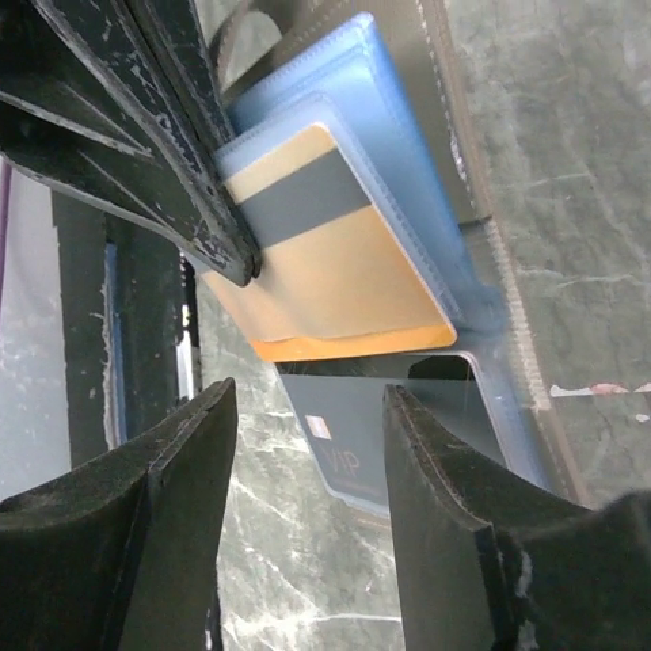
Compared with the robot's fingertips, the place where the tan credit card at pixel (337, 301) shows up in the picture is higher.
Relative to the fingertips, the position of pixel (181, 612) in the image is lower.
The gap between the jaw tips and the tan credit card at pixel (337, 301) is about 26 mm.
